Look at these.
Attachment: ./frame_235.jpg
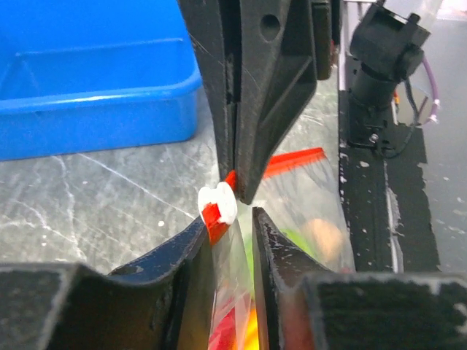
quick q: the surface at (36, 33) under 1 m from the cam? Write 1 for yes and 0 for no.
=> 1
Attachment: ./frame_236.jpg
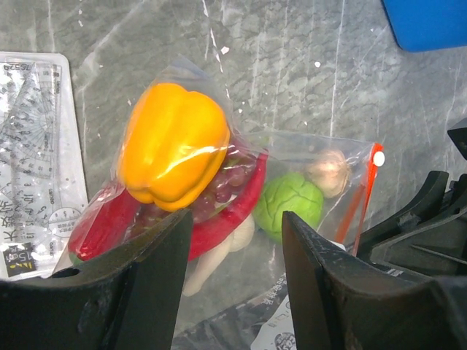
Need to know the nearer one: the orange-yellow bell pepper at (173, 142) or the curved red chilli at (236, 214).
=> the orange-yellow bell pepper
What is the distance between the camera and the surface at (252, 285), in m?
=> 0.342 m
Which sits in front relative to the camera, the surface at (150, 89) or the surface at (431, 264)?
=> the surface at (150, 89)
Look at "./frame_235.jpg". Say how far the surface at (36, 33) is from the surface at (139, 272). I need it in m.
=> 0.648 m
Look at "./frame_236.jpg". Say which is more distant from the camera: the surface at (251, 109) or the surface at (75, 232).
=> the surface at (251, 109)
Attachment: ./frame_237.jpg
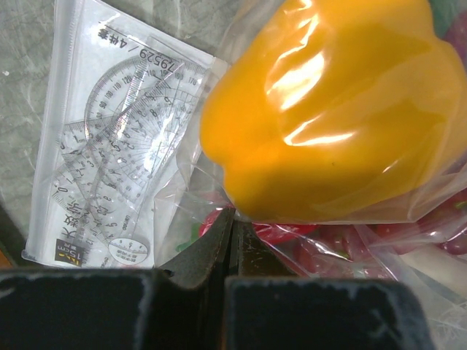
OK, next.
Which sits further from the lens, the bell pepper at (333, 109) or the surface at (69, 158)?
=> the surface at (69, 158)
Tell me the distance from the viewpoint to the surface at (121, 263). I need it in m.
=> 0.214 m
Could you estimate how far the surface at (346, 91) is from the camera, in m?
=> 0.086 m
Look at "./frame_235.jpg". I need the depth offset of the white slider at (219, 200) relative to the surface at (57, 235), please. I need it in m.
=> -0.275 m
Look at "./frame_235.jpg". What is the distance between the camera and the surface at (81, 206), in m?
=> 0.426 m
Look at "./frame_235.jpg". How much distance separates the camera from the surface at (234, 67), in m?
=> 0.134 m
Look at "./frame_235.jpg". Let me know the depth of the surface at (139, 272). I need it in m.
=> 0.076 m
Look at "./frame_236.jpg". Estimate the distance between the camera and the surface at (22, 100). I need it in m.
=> 0.246 m
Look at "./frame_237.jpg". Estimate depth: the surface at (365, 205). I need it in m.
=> 0.100 m
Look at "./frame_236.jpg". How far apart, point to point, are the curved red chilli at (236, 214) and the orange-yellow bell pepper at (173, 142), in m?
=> 0.084 m
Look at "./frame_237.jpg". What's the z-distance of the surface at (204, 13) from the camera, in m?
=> 0.136 m
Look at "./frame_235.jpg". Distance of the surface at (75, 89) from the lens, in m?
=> 0.547 m
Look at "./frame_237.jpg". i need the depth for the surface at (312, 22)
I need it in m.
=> 0.084 m
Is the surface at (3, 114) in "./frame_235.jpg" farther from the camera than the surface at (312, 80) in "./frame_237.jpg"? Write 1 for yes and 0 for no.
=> 1
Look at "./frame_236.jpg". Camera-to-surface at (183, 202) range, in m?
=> 0.229 m
